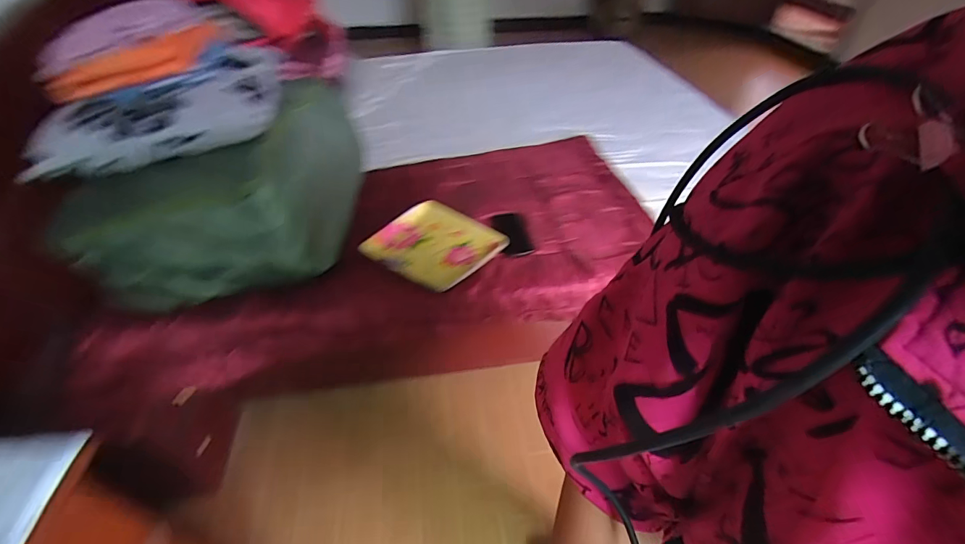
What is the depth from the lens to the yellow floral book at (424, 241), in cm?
110.6
